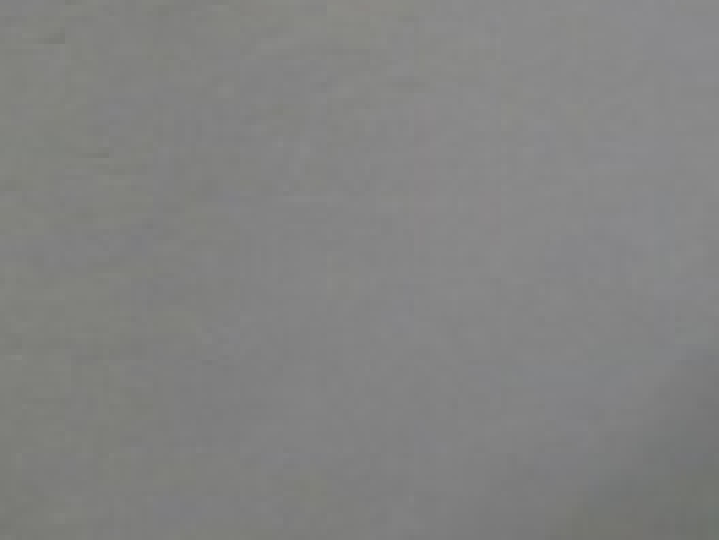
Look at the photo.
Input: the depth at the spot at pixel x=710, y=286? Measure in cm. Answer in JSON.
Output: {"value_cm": 10.9}
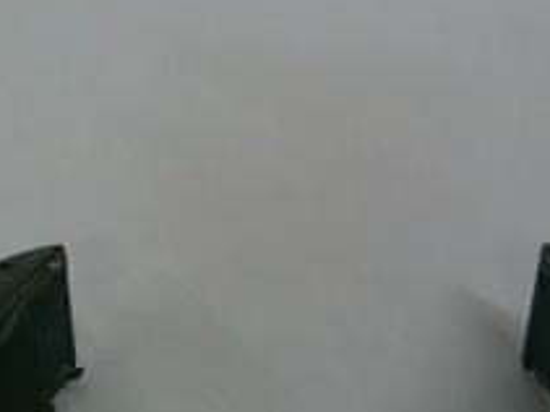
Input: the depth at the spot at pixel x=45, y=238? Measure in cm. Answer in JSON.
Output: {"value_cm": 11.9}
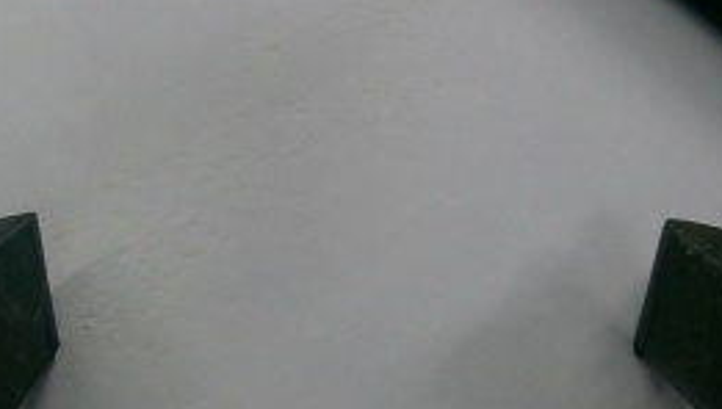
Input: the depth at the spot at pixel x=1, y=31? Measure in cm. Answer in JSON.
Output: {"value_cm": 11.9}
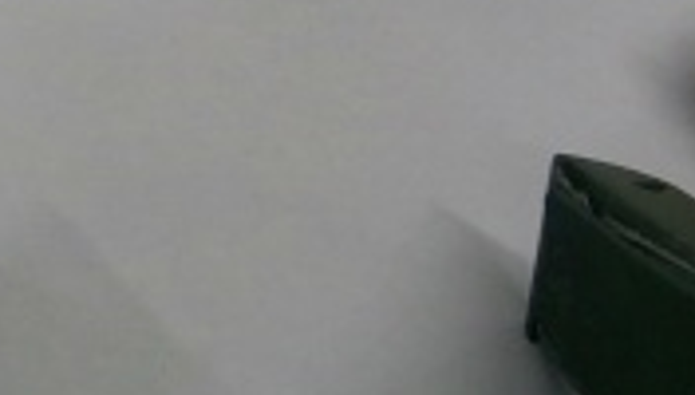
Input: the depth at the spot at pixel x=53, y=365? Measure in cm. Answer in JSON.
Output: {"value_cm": 10.2}
